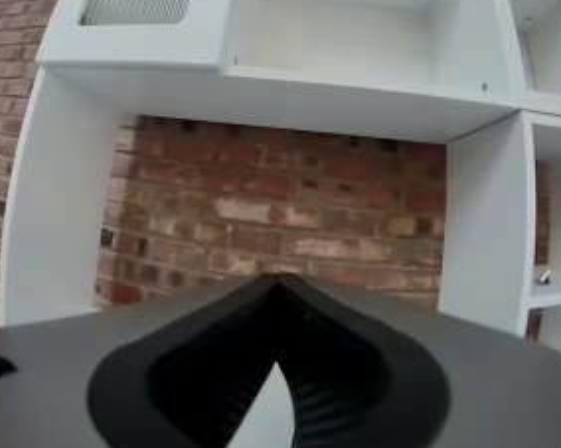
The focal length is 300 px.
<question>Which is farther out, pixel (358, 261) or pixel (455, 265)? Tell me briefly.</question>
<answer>Pixel (358, 261) is deeper.</answer>
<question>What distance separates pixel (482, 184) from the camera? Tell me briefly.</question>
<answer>About 42.3 centimeters from the camera.</answer>
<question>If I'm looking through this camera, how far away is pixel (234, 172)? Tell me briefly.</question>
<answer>About 63.4 centimeters from the camera.</answer>
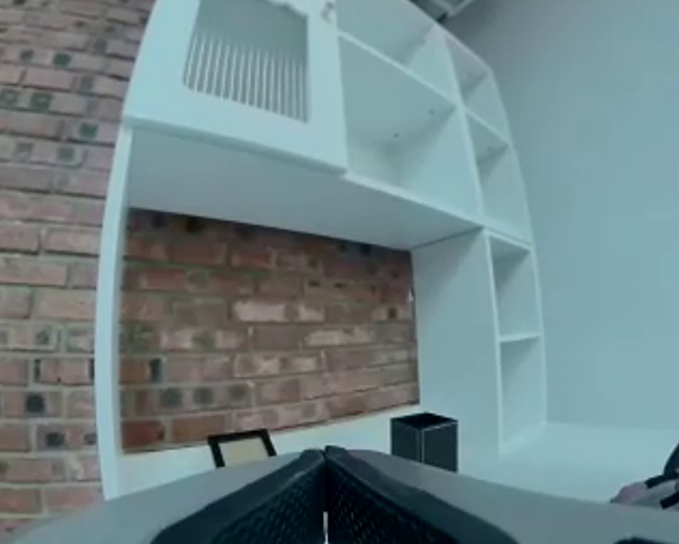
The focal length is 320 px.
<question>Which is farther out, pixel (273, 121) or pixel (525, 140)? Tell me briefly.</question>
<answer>Pixel (525, 140) is deeper.</answer>
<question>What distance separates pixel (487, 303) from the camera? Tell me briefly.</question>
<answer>About 68.8 centimeters from the camera.</answer>
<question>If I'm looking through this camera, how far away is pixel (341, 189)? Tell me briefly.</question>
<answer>About 50.7 centimeters from the camera.</answer>
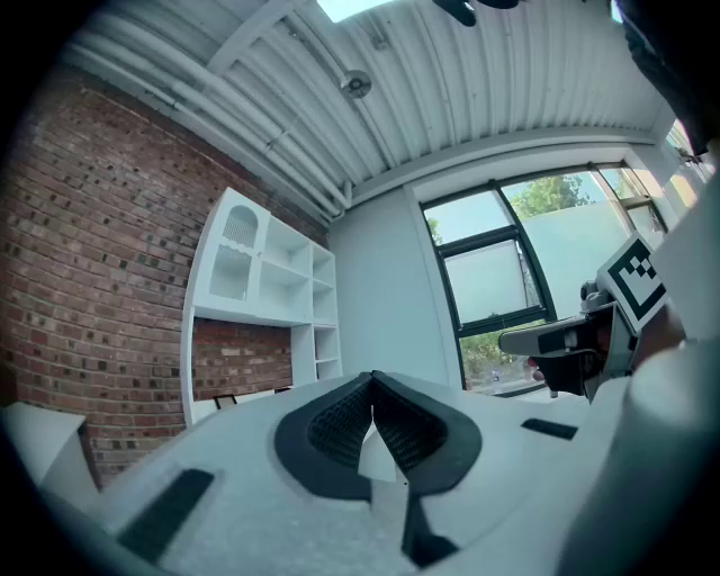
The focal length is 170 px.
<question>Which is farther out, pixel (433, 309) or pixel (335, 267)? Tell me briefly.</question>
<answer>Pixel (335, 267) is deeper.</answer>
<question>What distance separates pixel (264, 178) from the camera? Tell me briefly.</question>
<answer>About 128.5 centimeters from the camera.</answer>
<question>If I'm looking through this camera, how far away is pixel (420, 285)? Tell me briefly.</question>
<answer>About 141.1 centimeters from the camera.</answer>
